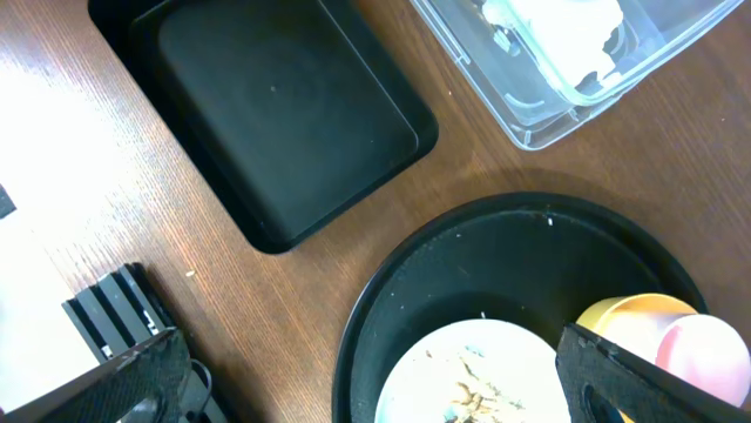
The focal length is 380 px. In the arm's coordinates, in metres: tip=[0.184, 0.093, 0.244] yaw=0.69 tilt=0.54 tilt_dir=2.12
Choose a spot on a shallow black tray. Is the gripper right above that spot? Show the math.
Shallow black tray: pixel (282, 118)
Going straight down, the gripper lands at: (351, 271)
Error right in the picture: about -0.067 m
Error up in the picture: about 0.142 m
Picture right, in the arm's axes = (cos(yaw), sin(yaw)) = (cos(0.69), sin(0.69)) = (0.771, 0.637)
Picture up, in the arm's axes = (-sin(yaw), cos(yaw)) = (-0.637, 0.771)
Move = error right * picture right + error up * picture up = -0.067 * (0.771, 0.637) + 0.142 * (-0.637, 0.771) = (-0.142, 0.067) m
New position = tip + move = (0.184, 0.093) + (-0.142, 0.067) = (0.042, 0.160) m
Length of the move = sqrt((-0.142)^2 + 0.067^2) = 0.157 m
Lined up (within 0.02 m)? 0.157 >= 0.02, so no
